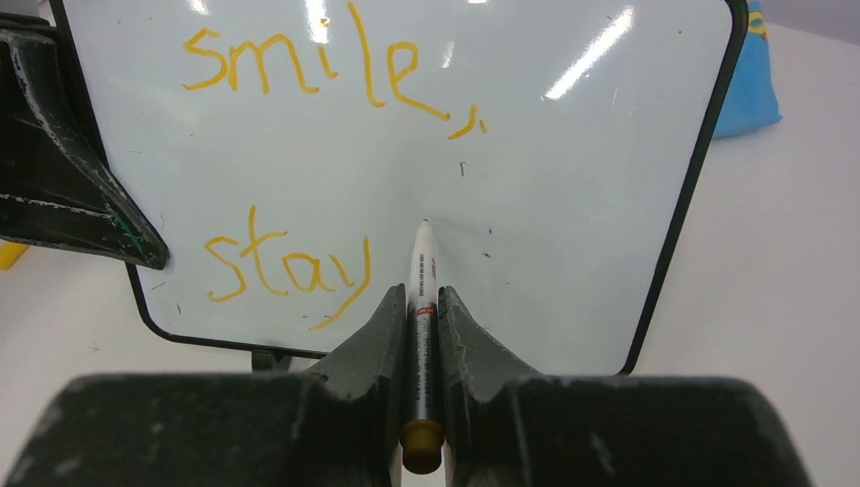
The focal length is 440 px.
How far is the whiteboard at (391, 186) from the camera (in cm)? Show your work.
True span ≈ 29.3 cm
Edge pixels: (125, 186), (682, 186)
Apparent span = 682 - 125 = 557 px
Distance = focal length * true span / apparent span = 440 * 29.3 / 557 = 23.1 cm
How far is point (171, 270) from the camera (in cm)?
26.5
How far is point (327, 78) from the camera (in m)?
0.207
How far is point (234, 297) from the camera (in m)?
0.270
